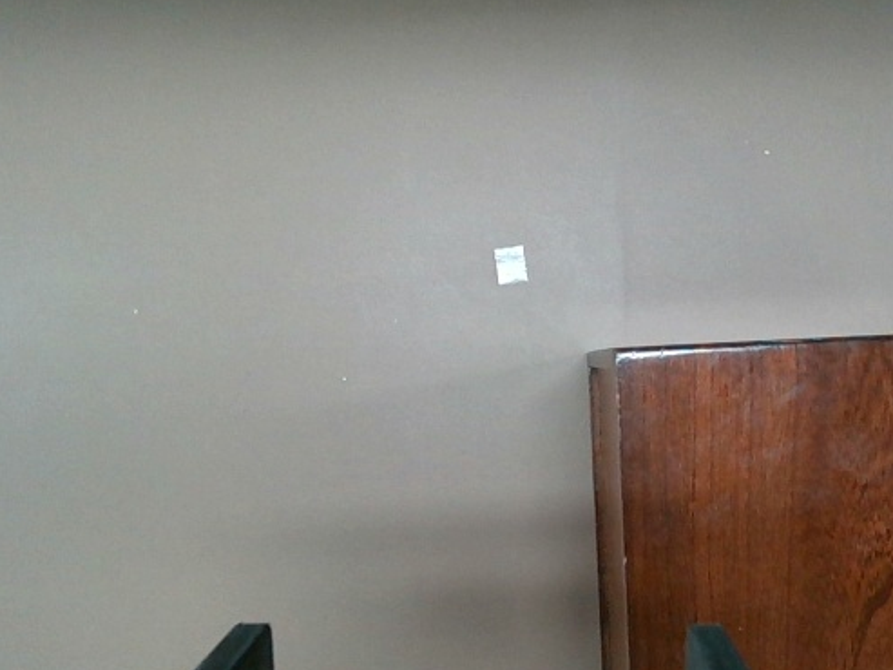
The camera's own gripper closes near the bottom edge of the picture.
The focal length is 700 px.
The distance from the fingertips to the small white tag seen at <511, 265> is 44.1cm.
